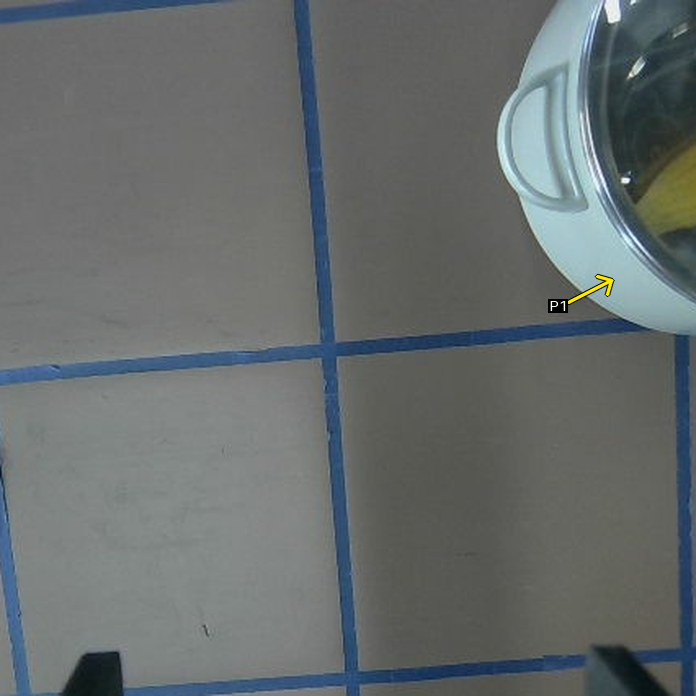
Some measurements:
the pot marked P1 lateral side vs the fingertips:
Right
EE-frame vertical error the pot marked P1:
9.4 cm up
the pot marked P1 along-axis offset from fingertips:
27.6 cm
